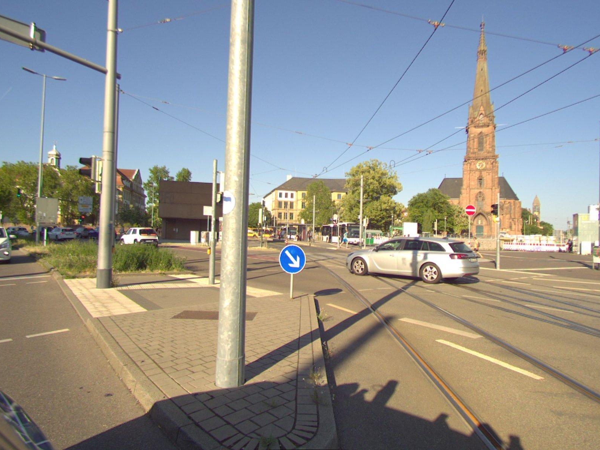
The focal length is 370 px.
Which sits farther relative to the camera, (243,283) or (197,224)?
(197,224)

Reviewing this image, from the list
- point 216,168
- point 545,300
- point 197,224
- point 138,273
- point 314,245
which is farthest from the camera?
point 197,224

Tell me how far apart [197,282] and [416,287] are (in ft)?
21.5

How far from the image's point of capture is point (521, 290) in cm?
1099

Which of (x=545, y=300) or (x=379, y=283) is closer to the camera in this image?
(x=545, y=300)

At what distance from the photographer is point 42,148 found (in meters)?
27.3

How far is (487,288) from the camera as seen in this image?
1104 centimetres

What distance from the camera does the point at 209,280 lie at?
1201 centimetres

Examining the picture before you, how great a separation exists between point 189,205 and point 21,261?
33291 mm

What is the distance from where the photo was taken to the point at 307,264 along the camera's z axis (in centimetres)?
1885

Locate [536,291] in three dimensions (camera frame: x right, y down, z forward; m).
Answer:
(6.83, 1.87, 10.67)

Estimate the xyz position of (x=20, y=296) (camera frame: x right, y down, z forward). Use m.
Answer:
(-6.14, 1.52, 8.38)

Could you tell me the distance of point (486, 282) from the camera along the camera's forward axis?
507 inches

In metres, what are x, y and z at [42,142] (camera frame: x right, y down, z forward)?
(-18.43, -5.76, 27.21)

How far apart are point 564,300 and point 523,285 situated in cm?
293

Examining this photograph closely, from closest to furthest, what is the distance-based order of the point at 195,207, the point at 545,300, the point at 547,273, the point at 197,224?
1. the point at 545,300
2. the point at 547,273
3. the point at 195,207
4. the point at 197,224

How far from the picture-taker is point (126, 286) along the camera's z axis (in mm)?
9842

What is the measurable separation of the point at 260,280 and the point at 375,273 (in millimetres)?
4132

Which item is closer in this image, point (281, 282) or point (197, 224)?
point (281, 282)

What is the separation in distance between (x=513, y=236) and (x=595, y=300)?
221ft

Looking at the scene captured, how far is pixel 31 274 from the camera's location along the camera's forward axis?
39.9 ft

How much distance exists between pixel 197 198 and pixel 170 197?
341cm

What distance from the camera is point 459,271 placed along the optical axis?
36.6ft
